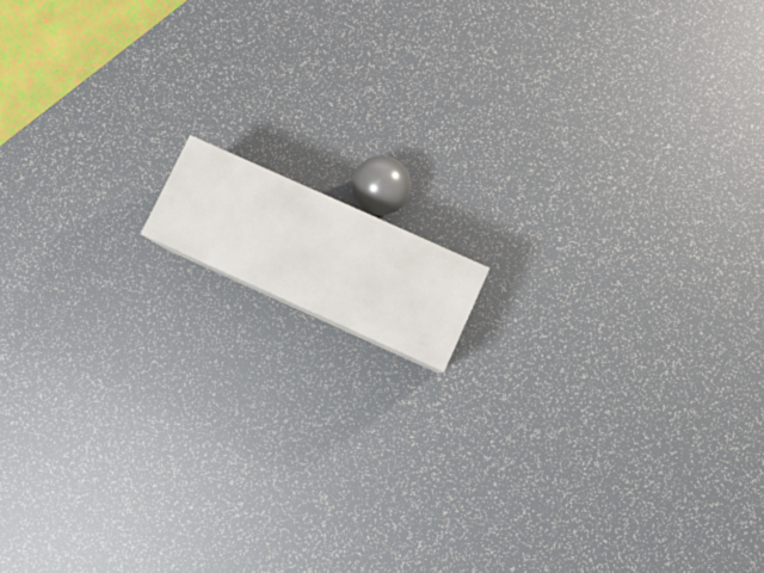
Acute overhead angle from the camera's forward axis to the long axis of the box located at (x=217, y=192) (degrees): 61
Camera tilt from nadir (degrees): 7
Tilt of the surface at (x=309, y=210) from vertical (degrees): 90
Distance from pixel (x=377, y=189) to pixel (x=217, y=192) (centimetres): 12.2
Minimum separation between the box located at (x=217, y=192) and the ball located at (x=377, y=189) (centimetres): 1.1
